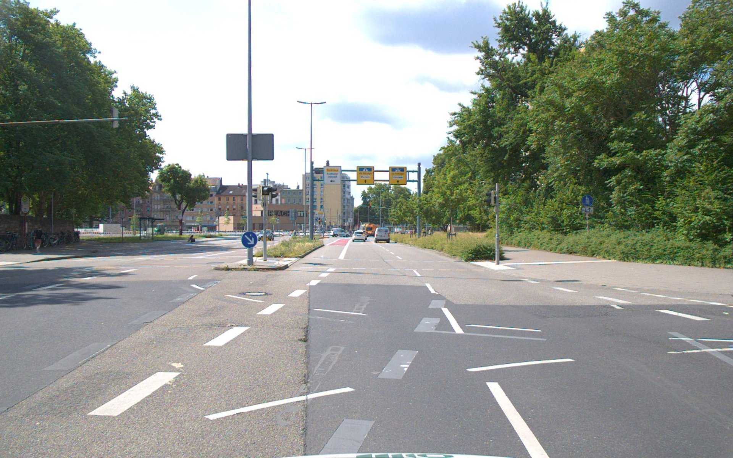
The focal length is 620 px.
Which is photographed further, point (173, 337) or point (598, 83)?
point (598, 83)

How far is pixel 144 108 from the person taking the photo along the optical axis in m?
52.6

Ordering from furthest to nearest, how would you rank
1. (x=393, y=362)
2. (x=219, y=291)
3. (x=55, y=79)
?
(x=55, y=79) > (x=219, y=291) > (x=393, y=362)

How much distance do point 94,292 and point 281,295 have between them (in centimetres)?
463

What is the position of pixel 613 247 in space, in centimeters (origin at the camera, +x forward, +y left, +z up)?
(2805, -1096, -96)

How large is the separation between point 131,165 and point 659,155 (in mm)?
39780

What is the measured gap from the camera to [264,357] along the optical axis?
716cm

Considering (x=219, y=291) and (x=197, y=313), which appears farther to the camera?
(x=219, y=291)

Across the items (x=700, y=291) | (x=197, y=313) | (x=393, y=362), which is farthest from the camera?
(x=700, y=291)

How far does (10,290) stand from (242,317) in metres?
8.98

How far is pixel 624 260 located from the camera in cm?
2584

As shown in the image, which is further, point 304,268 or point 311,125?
point 311,125

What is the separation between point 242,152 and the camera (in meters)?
23.0

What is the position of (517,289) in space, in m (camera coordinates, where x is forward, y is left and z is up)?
(15.72, -3.70, -1.57)

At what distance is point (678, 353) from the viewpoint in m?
7.66

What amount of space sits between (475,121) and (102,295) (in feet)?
127

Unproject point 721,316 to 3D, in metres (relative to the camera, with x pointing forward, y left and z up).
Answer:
(10.66, -6.04, -1.51)

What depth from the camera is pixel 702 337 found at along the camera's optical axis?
8.72 meters

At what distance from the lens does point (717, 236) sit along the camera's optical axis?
23.9m

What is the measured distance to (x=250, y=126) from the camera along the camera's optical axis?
22.8 metres

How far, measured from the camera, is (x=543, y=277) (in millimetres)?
20368

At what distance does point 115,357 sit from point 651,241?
2374 cm

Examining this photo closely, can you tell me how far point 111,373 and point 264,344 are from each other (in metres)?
2.09
